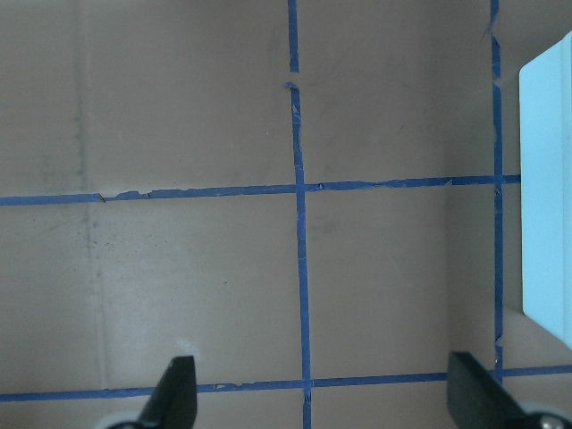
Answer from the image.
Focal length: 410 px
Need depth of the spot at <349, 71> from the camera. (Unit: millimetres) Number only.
482

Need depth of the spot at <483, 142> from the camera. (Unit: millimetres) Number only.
491

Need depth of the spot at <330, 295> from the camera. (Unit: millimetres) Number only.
502

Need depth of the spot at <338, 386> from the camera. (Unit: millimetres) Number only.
510

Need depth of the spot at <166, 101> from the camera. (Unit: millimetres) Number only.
481

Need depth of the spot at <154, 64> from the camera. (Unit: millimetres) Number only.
477

